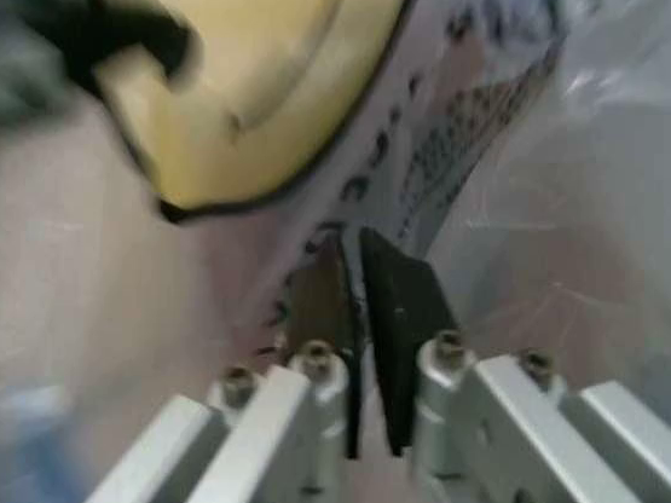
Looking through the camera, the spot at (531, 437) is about 64 millimeters away.
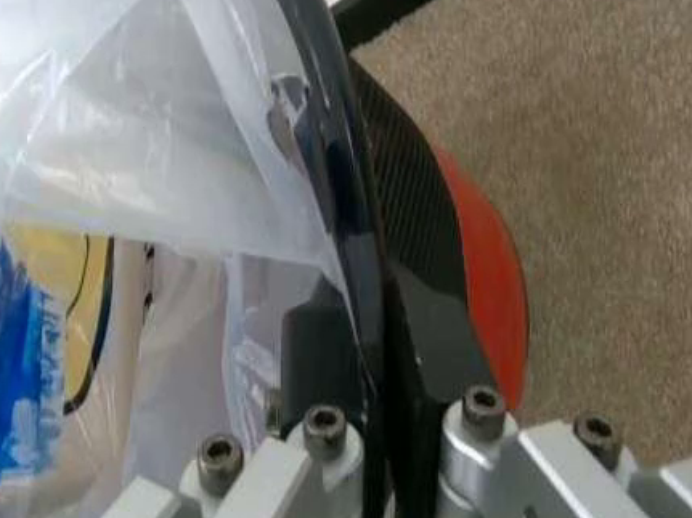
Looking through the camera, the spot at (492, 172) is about 441 millimeters away.
